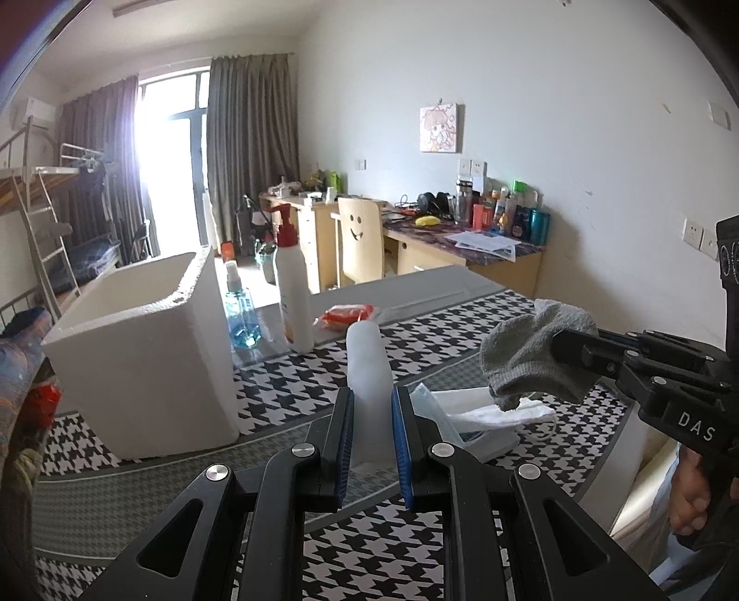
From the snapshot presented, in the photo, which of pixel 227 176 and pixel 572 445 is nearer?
pixel 572 445

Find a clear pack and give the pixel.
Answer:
[480,416]

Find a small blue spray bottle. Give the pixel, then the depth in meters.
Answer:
(239, 309), 0.362 meters

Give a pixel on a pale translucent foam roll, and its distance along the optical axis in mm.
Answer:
(366, 364), 141 mm

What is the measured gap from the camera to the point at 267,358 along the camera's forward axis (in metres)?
0.371

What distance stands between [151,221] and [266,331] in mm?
3548

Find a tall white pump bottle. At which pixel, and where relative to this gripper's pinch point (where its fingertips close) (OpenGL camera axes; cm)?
(293, 291), offset (-9.6, 7.2, -20.9)

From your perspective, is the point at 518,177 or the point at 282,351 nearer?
the point at 282,351

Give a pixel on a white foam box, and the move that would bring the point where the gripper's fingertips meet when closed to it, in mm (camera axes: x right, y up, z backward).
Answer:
[143,342], offset (-168, 19, -29)

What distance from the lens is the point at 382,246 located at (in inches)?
43.56

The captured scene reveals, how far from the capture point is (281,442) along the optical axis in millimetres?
255

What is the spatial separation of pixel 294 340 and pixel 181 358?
0.194 m

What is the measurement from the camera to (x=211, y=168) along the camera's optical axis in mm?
2663

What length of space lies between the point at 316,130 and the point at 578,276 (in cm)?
287.9

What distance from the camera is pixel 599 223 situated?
0.791m

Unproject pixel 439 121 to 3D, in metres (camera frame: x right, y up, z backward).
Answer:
(0.379, 1.109, -1.262)

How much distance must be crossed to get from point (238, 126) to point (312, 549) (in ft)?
12.612

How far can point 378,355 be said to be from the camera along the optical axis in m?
0.147

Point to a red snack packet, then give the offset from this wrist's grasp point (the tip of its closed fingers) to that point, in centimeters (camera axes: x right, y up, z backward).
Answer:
(346, 314), offset (-3.8, 4.6, -30.1)

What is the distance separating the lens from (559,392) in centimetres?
12.4

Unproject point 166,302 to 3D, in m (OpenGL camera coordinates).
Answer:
(-0.150, 0.014, -0.168)

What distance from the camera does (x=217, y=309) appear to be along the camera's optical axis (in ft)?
0.954

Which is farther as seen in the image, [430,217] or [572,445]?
[430,217]
